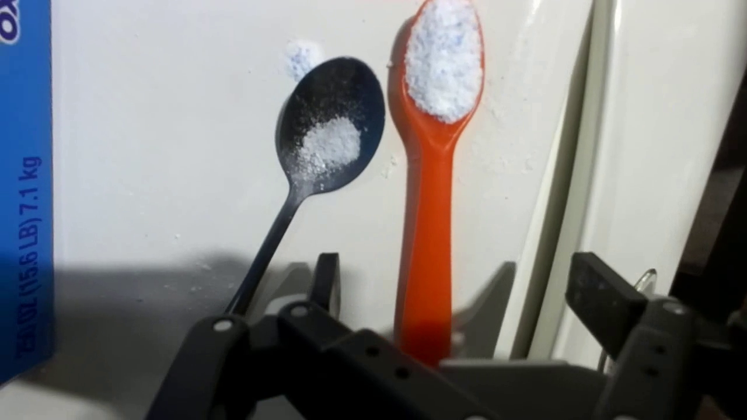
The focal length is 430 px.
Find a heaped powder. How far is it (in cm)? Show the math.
Location: (445, 59)
Opposite edges: (404, 62), (482, 62)
Apparent size = 482 - 404 = 78 px
Physical size: about 3.0 cm
Distance = focal length * physical size / apparent size = 430 * 3.0 / 78 = 16.5 cm
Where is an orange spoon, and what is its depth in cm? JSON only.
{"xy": [437, 181], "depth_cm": 17.2}
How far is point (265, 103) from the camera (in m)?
0.175
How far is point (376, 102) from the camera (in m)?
0.163
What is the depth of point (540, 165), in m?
0.181
